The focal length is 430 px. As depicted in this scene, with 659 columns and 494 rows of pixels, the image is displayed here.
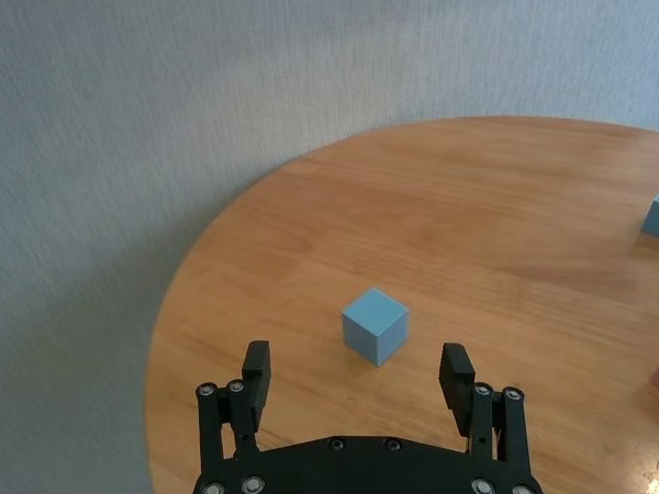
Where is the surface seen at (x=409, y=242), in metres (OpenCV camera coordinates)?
(0.068, -0.004, 0.368)

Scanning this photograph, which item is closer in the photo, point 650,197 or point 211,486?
point 211,486

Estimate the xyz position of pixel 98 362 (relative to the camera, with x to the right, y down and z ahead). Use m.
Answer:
(-0.264, 0.132, 0.488)

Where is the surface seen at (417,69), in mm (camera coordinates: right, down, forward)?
(112, -225, 544)

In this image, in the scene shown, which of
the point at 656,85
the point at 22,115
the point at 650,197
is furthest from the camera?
the point at 656,85

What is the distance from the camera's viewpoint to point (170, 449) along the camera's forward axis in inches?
9.44

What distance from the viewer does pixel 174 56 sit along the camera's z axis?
381 millimetres

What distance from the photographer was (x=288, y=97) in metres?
0.46

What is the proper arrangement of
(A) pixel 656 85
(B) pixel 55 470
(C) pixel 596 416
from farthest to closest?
(A) pixel 656 85
(B) pixel 55 470
(C) pixel 596 416

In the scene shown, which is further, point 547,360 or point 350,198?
point 350,198

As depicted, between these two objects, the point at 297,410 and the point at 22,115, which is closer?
the point at 297,410

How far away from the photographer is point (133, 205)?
426mm

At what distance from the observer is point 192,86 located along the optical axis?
0.40m

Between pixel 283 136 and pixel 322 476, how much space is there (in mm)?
425

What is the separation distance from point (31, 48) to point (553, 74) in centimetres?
72.3

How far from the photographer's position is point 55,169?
14.64 inches

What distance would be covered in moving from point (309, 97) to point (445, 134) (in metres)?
0.17

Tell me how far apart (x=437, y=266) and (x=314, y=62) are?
264mm

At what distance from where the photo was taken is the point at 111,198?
41.0cm

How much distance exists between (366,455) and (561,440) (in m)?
0.17

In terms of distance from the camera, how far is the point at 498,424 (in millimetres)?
138

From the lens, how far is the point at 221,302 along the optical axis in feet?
1.08

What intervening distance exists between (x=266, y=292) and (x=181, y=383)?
0.298 ft
